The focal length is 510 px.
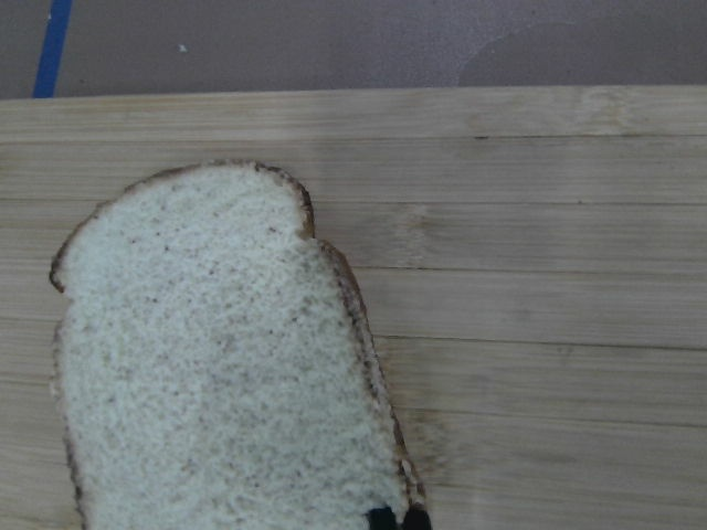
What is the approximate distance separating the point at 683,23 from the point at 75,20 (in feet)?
0.82

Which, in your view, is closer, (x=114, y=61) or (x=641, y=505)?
(x=641, y=505)

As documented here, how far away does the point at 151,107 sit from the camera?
7.71 inches

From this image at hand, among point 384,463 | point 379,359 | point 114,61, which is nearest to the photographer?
point 384,463

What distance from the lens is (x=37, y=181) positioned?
7.74 inches

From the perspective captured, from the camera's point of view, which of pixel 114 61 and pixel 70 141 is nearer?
pixel 70 141

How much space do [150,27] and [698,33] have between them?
22.0 cm

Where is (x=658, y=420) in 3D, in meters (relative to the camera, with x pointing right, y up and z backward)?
(0.093, -0.048, -0.156)

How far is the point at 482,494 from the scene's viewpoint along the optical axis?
161mm

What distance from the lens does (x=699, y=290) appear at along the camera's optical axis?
6.23 inches

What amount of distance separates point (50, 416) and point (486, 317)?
158mm

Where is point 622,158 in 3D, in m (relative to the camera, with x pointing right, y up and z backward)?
(0.089, 0.035, -0.168)

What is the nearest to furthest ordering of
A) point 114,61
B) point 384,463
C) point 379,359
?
1. point 384,463
2. point 379,359
3. point 114,61

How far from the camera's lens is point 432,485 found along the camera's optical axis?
6.44 inches

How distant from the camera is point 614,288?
0.531ft

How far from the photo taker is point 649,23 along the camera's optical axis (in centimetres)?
19.2

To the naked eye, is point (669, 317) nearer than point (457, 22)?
Yes

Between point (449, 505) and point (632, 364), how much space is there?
7.3 centimetres

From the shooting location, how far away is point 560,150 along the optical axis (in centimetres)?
17.1

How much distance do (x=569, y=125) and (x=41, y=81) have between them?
21.9 centimetres

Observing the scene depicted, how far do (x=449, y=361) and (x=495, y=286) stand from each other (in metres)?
0.03

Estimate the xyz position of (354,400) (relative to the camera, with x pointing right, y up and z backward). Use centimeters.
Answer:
(0.0, -4.0, -14.8)

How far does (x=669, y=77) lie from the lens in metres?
0.19
